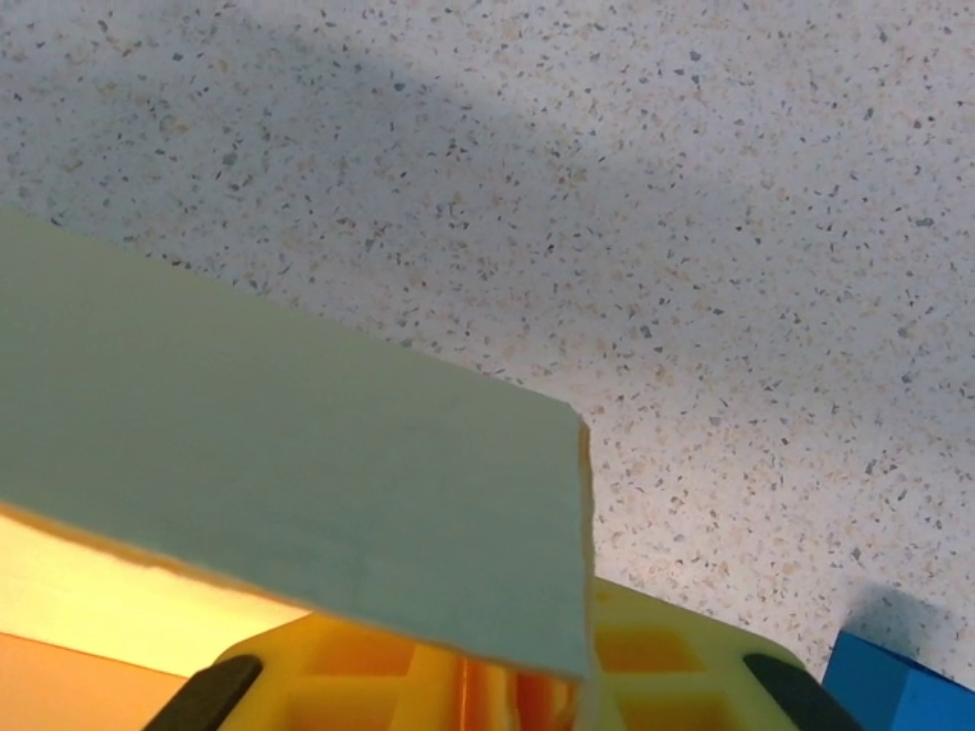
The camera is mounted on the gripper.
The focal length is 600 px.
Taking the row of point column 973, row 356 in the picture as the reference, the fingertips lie below it.
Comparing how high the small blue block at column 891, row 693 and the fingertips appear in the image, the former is lower.
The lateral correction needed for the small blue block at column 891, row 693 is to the right.
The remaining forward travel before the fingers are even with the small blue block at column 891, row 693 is 0.053 m.
